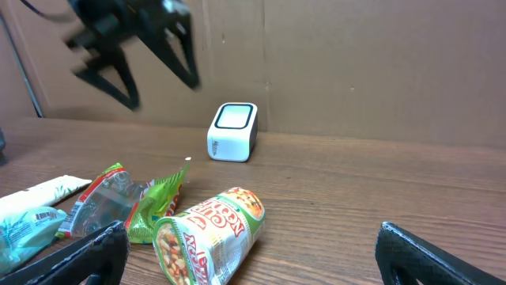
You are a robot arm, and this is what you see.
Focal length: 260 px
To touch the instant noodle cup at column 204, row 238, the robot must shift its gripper 4 centimetres left, 11 centimetres down and 10 centimetres forward.
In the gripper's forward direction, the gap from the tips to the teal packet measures 18 centimetres.
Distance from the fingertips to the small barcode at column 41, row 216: 38 centimetres.
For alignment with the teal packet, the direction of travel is left.
